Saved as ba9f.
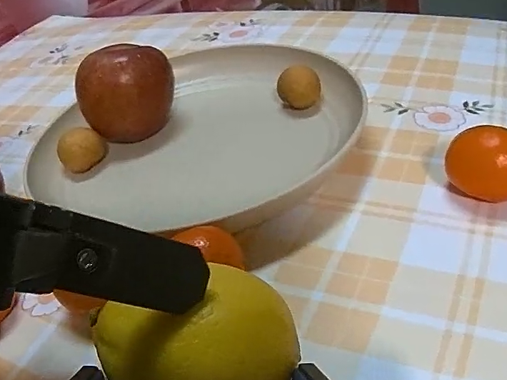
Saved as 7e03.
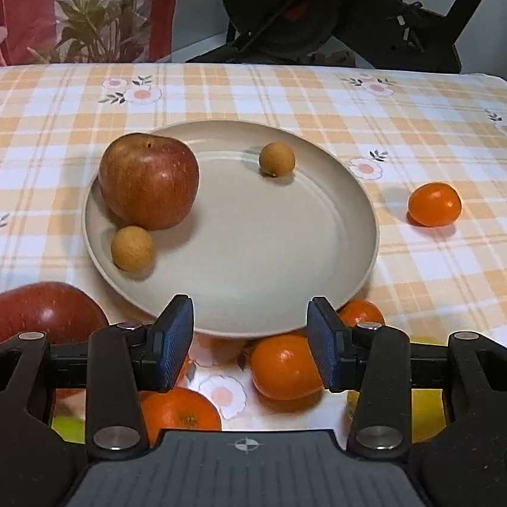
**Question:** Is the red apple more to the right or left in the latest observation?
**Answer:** Left.

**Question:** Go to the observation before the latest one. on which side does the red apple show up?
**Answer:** Left.

